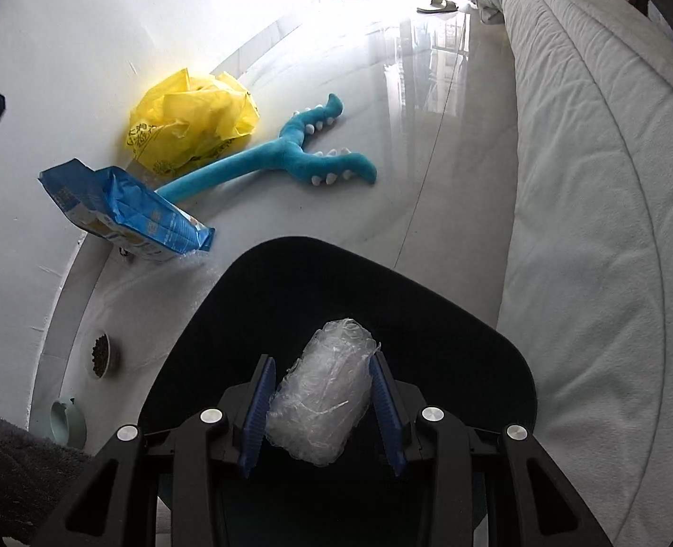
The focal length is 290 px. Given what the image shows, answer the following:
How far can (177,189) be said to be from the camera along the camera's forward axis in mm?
545

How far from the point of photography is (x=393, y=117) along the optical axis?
1.962 feet

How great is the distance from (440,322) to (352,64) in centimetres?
87.2

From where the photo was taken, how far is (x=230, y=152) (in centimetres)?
63.8

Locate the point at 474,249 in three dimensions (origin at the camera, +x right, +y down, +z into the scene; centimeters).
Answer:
(23.4, -4.1, 45.2)

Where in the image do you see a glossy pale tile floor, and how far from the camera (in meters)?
(417,121), 0.582 meters

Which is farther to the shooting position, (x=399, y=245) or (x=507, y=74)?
(x=507, y=74)

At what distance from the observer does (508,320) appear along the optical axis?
0.209 m

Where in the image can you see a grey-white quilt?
(596, 201)

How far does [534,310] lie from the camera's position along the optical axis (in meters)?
0.162

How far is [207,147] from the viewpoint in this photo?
1.930 ft

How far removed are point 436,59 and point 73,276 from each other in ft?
3.950

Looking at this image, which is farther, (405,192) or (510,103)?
(510,103)

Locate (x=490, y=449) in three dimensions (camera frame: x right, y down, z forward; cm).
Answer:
(4.3, 4.8, 6.2)

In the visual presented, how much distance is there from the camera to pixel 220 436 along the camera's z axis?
2.65 inches

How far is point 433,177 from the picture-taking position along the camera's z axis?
0.518 m

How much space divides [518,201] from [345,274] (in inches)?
8.55

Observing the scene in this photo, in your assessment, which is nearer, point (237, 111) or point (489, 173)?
point (489, 173)

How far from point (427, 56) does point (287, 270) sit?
35.84 inches
